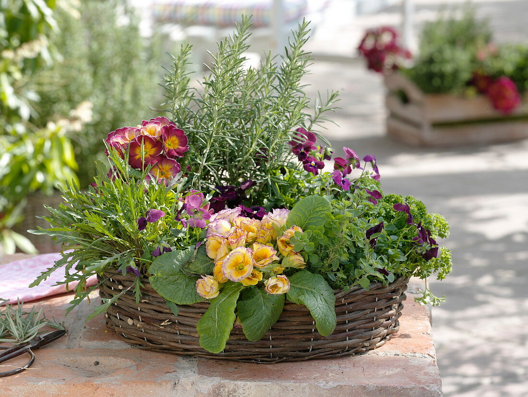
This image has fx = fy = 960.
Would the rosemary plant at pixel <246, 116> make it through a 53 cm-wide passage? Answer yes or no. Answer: Yes
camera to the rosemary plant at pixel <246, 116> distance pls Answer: Looks like 139 cm.
